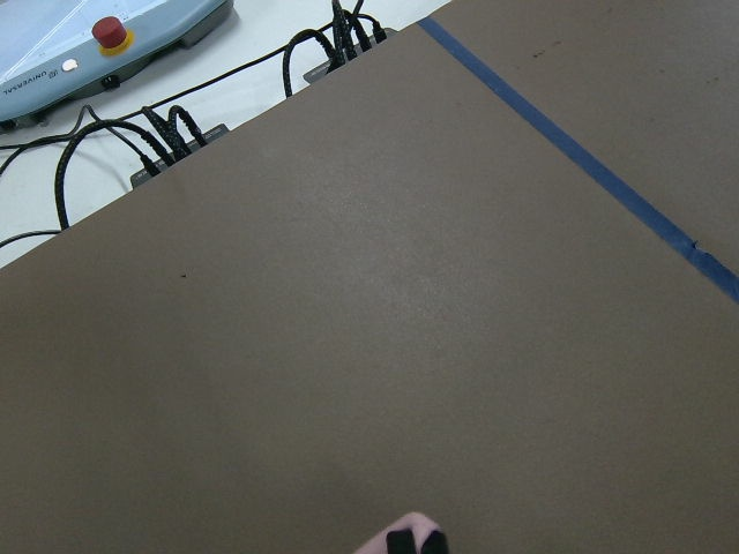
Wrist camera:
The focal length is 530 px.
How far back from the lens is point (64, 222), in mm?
357 millimetres
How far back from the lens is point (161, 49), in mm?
522 millimetres
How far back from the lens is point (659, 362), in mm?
233 millimetres
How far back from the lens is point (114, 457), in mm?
252 millimetres
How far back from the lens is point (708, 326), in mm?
237 millimetres
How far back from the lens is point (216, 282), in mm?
289 millimetres
